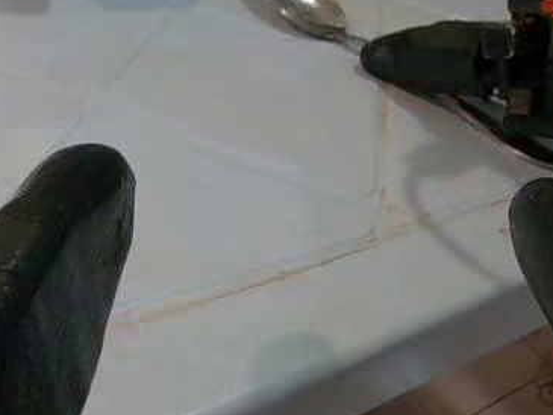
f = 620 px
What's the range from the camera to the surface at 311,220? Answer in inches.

The surface at 311,220 sits about 8.2 inches away.

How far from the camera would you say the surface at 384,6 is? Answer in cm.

The camera is 37.3 centimetres from the surface at 384,6.

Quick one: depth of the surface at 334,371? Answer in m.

Estimated at 0.170 metres.

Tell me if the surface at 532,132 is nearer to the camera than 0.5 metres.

yes

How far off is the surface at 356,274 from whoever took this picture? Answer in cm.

It's 19.3 centimetres away.

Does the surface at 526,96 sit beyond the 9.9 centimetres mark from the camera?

yes

